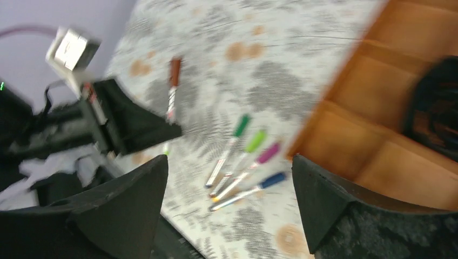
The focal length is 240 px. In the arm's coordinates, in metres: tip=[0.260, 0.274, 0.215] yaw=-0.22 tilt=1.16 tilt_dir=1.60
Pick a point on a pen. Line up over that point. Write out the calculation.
Pen: at (278, 177)
Where the gripper would land: (306, 172)
Offset right in the image ≈ -0.038 m
Offset up in the image ≈ -0.006 m
Image right, in the arm's axes = (cos(yaw), sin(yaw)) = (cos(-0.22), sin(-0.22)) = (0.976, -0.218)
Image up, in the arm's axes = (-sin(yaw), cos(yaw)) = (0.218, 0.976)
Move = offset right × image right + offset up × image up = -0.038 × (0.976, -0.218) + (-0.006) × (0.218, 0.976) = (-0.038, 0.002) m
Goal = tip + move = (0.260, 0.274) + (-0.038, 0.002) = (0.222, 0.276) m
Length of the move = √((-0.038)² + 0.002²) = 0.038 m
Already lined up (within 0.02 m)? 0.038 ≥ 0.02, so no
